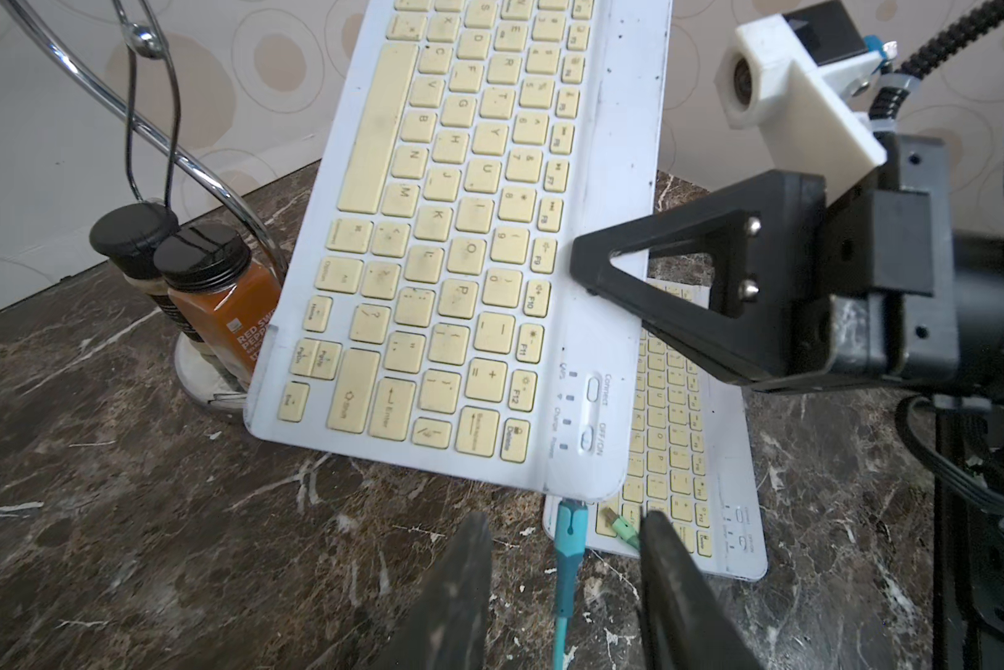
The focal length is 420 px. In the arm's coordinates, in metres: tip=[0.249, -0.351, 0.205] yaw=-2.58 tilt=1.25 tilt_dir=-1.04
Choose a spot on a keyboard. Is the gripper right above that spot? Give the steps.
Keyboard: at (442, 357)
Going straight down, the gripper lands at: (534, 655)
Offset right in the image ≈ -0.044 m
Offset up in the image ≈ 0.064 m
Image right, in the arm's axes = (cos(yaw), sin(yaw)) = (cos(-2.58), sin(-2.58)) = (-0.846, -0.533)
Image up, in the arm's axes = (-sin(yaw), cos(yaw)) = (0.533, -0.846)
Move = offset right * image right + offset up * image up = -0.044 * (-0.846, -0.533) + 0.064 * (0.533, -0.846) = (0.071, -0.031) m
Goal = tip + move = (0.249, -0.351) + (0.071, -0.031) = (0.320, -0.382) m
Length of the move = sqrt(0.071^2 + (-0.031)^2) = 0.077 m
Lined up (within 0.02 m)? 0.077 >= 0.02, so no
